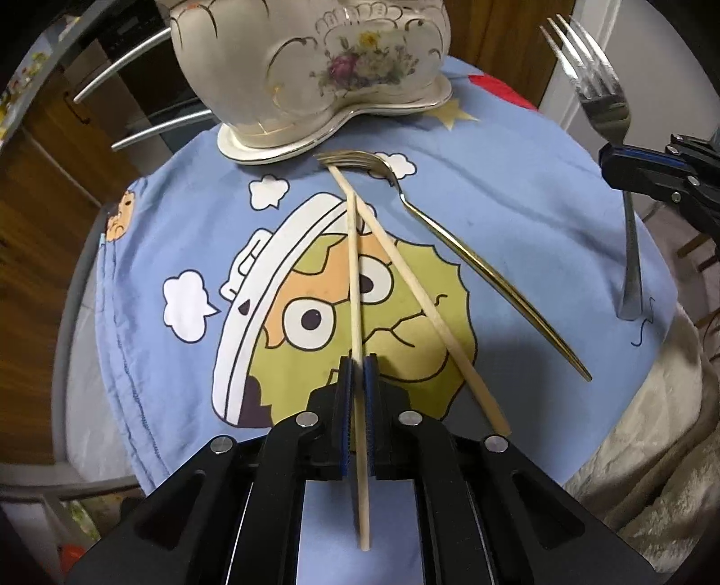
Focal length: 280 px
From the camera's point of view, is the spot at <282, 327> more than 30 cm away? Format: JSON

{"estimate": false}

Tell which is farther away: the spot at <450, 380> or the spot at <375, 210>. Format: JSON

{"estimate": "spot at <375, 210>"}

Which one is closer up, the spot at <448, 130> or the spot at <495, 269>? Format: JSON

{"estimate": "spot at <495, 269>"}

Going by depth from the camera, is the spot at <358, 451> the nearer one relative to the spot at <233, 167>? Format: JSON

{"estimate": true}

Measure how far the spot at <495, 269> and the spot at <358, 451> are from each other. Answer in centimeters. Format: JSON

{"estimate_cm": 11.7}

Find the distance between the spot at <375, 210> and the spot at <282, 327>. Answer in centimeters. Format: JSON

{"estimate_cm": 8.4}

